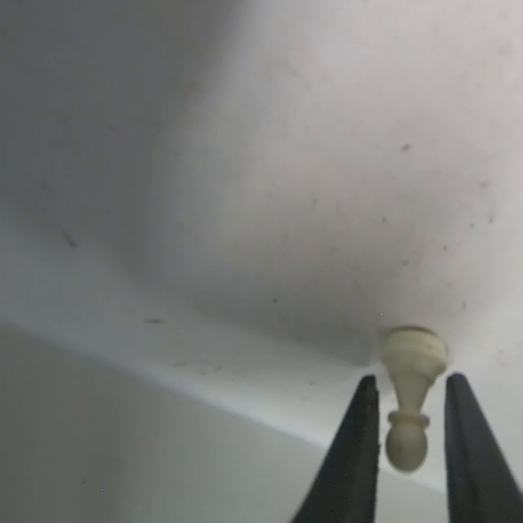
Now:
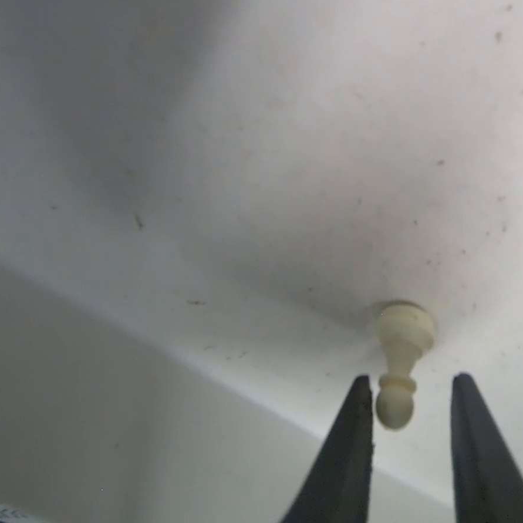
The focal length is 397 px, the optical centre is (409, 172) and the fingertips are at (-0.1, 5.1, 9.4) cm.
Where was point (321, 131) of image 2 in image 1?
[256, 121]
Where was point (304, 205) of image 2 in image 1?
[252, 209]
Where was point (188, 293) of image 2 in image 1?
[144, 313]
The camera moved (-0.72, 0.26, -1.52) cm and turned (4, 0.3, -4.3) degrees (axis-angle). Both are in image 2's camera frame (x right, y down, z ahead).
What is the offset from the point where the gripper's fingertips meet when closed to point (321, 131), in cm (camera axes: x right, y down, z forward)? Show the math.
Match in image 1: (256, 121)
Lens distortion: small
With the camera's turn undone = (256, 121) rotated by (-4, -0.3, 4.3) degrees = (258, 138)
Parallax in x = 258 − 321 = -63 px
Pixels from centre = 258 − 409 = -151 px
Depth = (focal length × move right − pixels from centre × move ahead) ÷ parallax = (397 × (-0.72) − (-151) × (-1.52)) ÷ (-63) = (-285.84 − 229.52) ÷ (-63) = -515.36 ÷ (-63) = 8.2 cm
Right of the camera = (x − centre x) × depth ÷ focal length = (321 − 409) × 8.2 ÷ 397 = -1.8 cm
Down from the camera = (y − centre y) × depth ÷ focal length = (131 − 172) × 8.2 ÷ 397 = -0.8 cm
Offset = (right, down, depth) − fingertips = (-1.8, -0.8, 8.2) − (-0.1, 5.1, 9.4) = (-1.7, -5.9, -1.2) cm
Would closing now pinch that exact spot? no
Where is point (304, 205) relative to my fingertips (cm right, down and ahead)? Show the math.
Match in image 1: (252, 209)
Lens distortion: small
With the camera's turn undone = (252, 209) rotated by (-4, -0.3, 4.3) degrees = (245, 225)
Parallax in x = 245 − 304 = -59 px
Pixels from centre = 245 − 409 = -164 px
Depth = (focal length × move right − pixels from centre × move ahead) ÷ parallax = (397 × (-0.72) − (-164) × (-1.52)) ÷ (-59) = (-285.84 − 249.28) ÷ (-59) = -535.12 ÷ (-59) = 9.1 cm
Right of the camera = (x − centre x) × depth ÷ focal length = (304 − 409) × 9.1 ÷ 397 = -2.4 cm
Down from the camera = (y − centre y) × depth ÷ focal length = (205 − 172) × 9.1 ÷ 397 = 0.8 cm
Offset = (right, down, depth) − fingertips = (-2.4, 0.8, 9.1) − (-0.1, 5.1, 9.4) = (-2.3, -4.3, -0.3) cm
Would closing now pinch that exact spot? no
